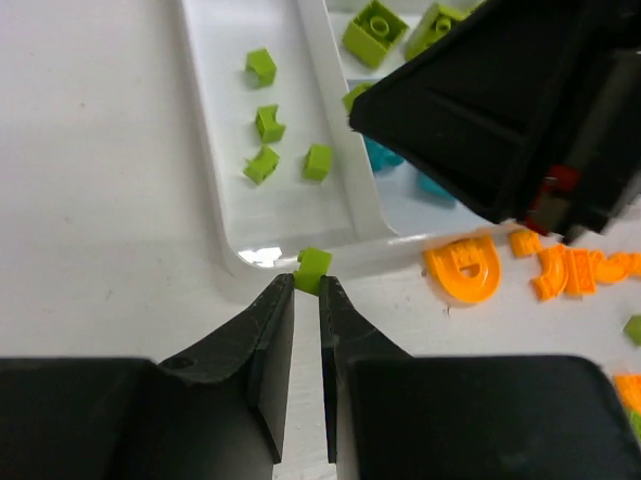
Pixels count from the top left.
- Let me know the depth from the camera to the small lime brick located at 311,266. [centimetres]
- 15.1 centimetres
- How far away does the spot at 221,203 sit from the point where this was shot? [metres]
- 0.222 metres
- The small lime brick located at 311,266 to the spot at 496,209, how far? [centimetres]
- 6.5 centimetres
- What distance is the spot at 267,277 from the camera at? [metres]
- 0.238 metres
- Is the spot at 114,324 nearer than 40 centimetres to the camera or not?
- yes
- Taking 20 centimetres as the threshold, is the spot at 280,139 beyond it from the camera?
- yes
